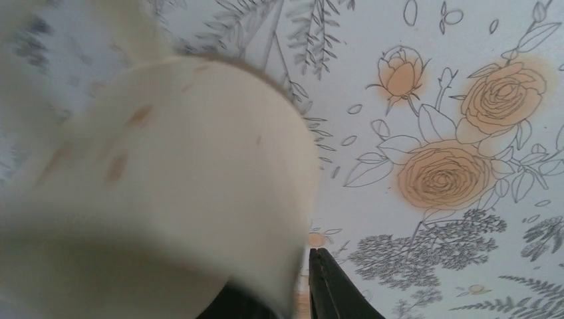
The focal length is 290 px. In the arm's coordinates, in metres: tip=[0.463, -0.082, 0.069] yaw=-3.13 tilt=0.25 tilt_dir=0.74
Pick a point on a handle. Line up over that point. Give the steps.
Handle: at (141, 40)
Where the gripper would land: (306, 177)
Error right in the picture ≈ -0.071 m
Error up in the picture ≈ 0.057 m
Picture right, in the arm's axes = (cos(yaw), sin(yaw)) = (cos(-3.13), sin(-3.13)) = (-1.000, -0.012)
Picture up, in the arm's axes = (-sin(yaw), cos(yaw)) = (0.012, -1.000)
Move = error right × picture right + error up × picture up = -0.071 × (-1.000, -0.012) + 0.057 × (0.012, -1.000) = (0.072, -0.056) m
Target = tip + move = (0.463, -0.082) + (0.072, -0.056) = (0.535, -0.138) m
Length of the move = √(0.072² + (-0.056)²) = 0.091 m
Lined up before the move (within 0.02 m)? 0.091 ≥ 0.02, so no
